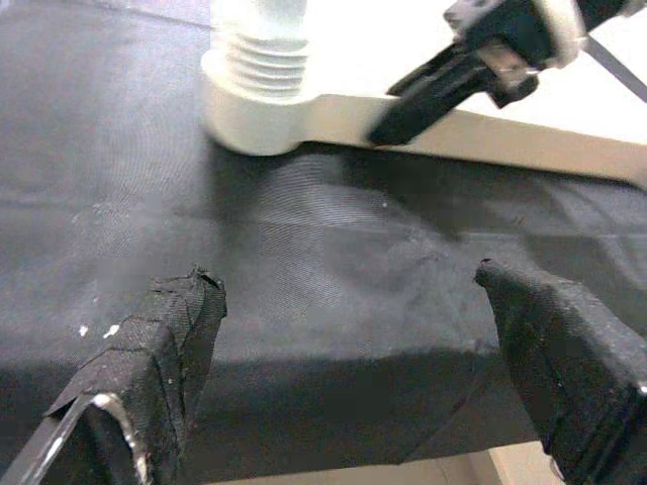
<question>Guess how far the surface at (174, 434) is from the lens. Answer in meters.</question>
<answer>Around 0.075 m.</answer>
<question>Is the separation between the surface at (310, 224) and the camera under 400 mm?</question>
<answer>Yep.</answer>
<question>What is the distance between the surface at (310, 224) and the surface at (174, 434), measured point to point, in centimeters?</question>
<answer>Around 13.6 cm.</answer>
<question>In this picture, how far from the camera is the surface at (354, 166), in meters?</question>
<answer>Around 0.237 m.</answer>
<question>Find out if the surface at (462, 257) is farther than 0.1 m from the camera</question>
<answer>Yep.</answer>
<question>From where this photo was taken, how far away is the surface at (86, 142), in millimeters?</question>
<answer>Around 192 mm.</answer>
